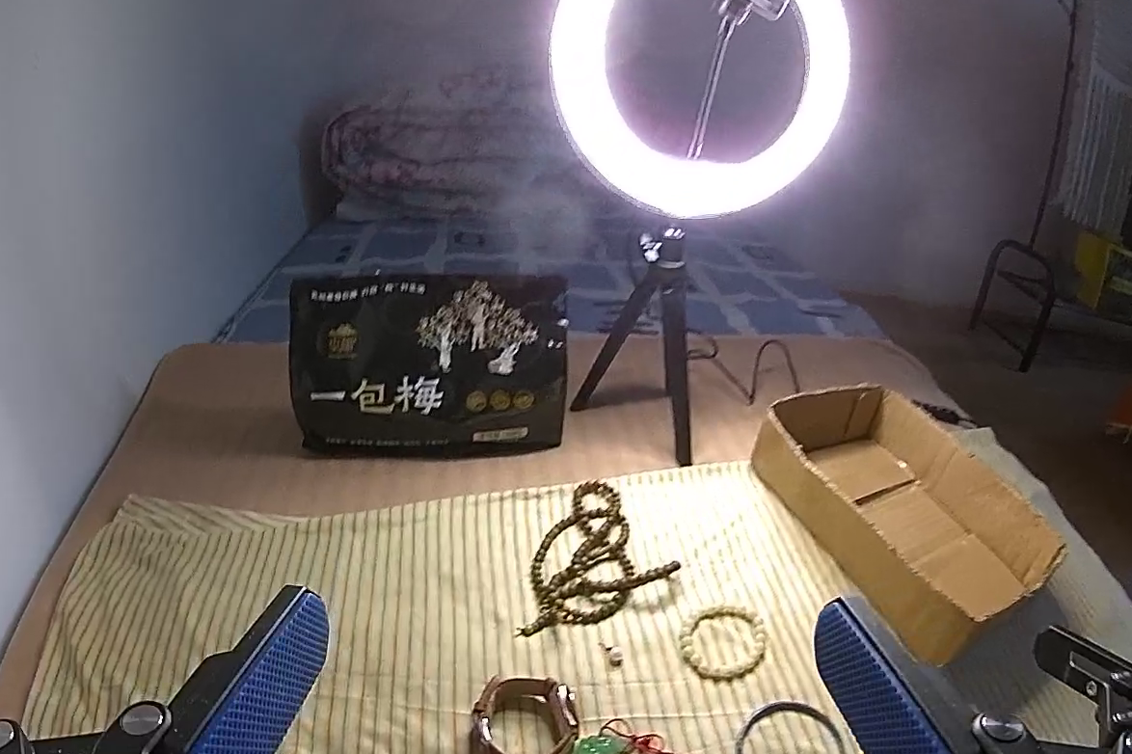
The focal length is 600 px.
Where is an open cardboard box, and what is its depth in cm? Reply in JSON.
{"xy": [900, 514], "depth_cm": 46.4}
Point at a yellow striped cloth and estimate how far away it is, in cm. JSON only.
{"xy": [390, 588], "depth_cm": 38.2}
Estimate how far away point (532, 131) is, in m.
1.104
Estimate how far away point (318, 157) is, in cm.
111.0
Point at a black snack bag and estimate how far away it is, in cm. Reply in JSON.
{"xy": [426, 364], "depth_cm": 47.9}
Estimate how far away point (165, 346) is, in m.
0.586
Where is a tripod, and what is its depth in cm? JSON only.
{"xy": [674, 317], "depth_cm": 49.6}
